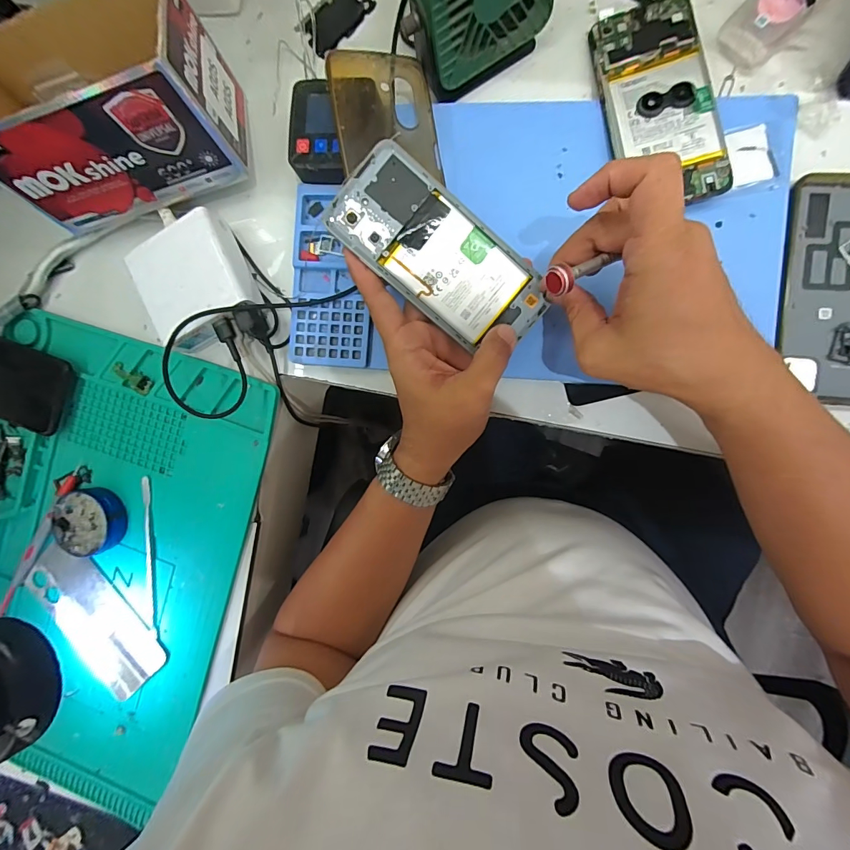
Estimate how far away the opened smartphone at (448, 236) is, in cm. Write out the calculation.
Opposite edges: (350, 177), (523, 335)
True span parallel to the image plane ≈ 16.8 cm
Apparent span = √((523 - 350)² + (335 - 177)²) = 234 px
Focal length ≈ 400 px
Depth = focal length × true span / apparent span = 400 × 16.8 / 234 = 28.7 cm
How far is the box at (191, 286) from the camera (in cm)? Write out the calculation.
Opposite edges: (156, 233), (212, 340)
True span parallel to the image plane ≈ 10.5 cm
Apparent span = √((212 - 156)² + (340 - 233)²) = 121 px
Depth = focal length × true span / apparent span = 400 × 10.5 / 121 = 34.7 cm
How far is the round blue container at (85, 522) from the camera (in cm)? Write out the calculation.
Opposite edges: (52, 522), (128, 522)
True span parallel to the image plane ≈ 7.2 cm
Apparent span = 128 - 52 = 76 px
Depth = focal length × true span / apparent span = 400 × 7.2 / 76 = 37.9 cm
